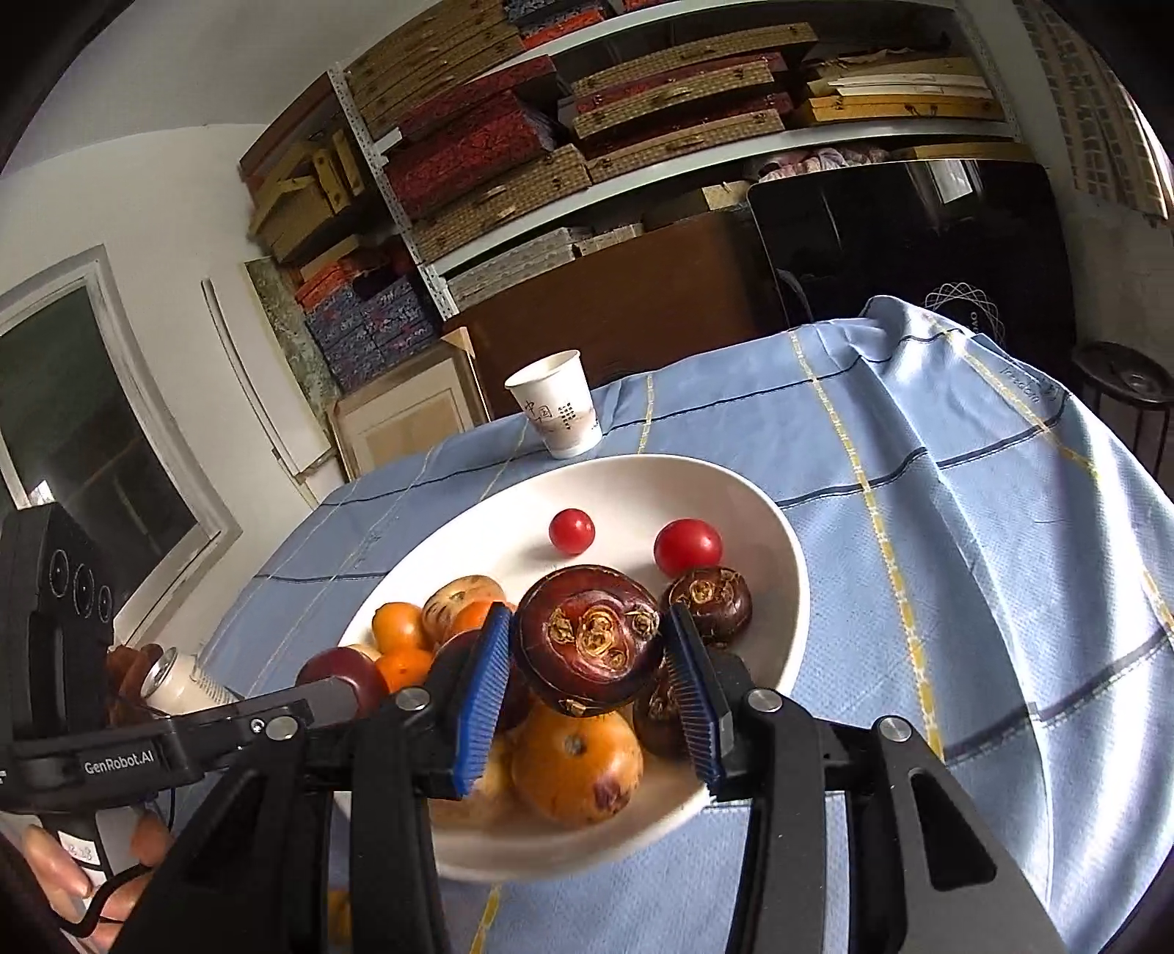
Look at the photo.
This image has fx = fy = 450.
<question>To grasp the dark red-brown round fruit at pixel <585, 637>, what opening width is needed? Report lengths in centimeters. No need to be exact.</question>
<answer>4</answer>
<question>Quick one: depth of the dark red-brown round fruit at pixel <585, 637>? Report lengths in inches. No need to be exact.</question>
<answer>4</answer>
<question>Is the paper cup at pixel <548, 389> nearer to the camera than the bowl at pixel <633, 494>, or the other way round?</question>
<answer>bowl</answer>
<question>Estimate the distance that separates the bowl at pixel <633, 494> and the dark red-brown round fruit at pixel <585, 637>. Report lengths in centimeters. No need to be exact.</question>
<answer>18</answer>
